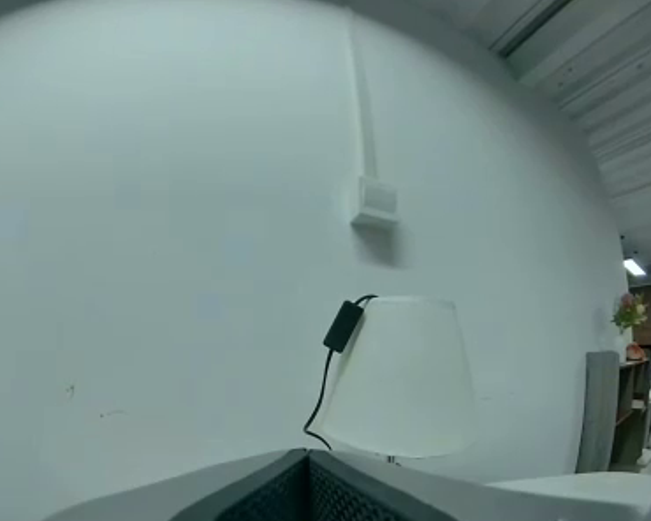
What's the spatial distance between the point at x=512, y=222 and the point at x=493, y=476?
1. 42.1 cm
2. 25.3 cm
3. 70.2 cm
Answer: 3
camera to the point at x=169, y=433 distance pls
1. 30.9 cm
2. 67.6 cm
3. 14.2 cm
Answer: 1
How far does the point at x=493, y=476 lie from the point of view of this shot?
1. 131.8 cm
2. 46.7 cm
3. 78.4 cm
Answer: 2
How far into the scene is the point at x=159, y=215, counting from the camera?
1. 40.8 cm
2. 429.3 cm
3. 89.4 cm
4. 195.9 cm
Answer: 1
Distance of the point at x=192, y=453 relative to the point at x=414, y=261?
1. 54.2 cm
2. 111.8 cm
Answer: 1
